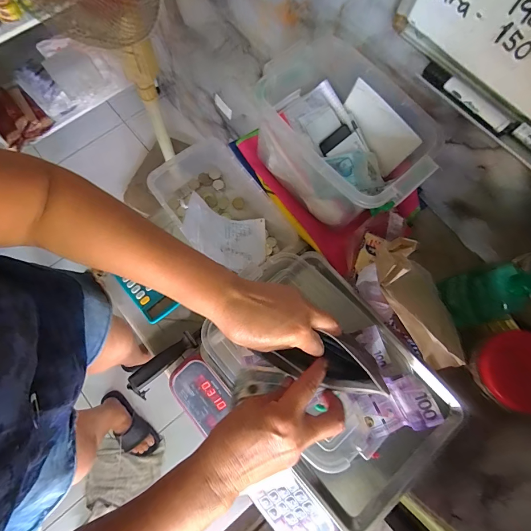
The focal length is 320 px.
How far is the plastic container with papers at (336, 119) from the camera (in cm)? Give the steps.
Edges: (268, 63), (404, 199)
Actual span parallel to the image plane ≈ 33.4 cm
Span in the image = √((404 - 268)² + (199 - 63)²) = 192 px
Depth = focal length · actual span / span in the image = 320 · 33.4 / 192 = 55.7 cm
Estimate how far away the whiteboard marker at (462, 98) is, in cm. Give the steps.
Edges: (425, 67), (509, 130)
Actual span parallel to the image plane ≈ 14.2 cm
Span in the image = √((509 - 425)² + (130 - 67)²) = 105 px
Depth = focal length · actual span / span in the image = 320 · 14.2 / 105 = 43.3 cm
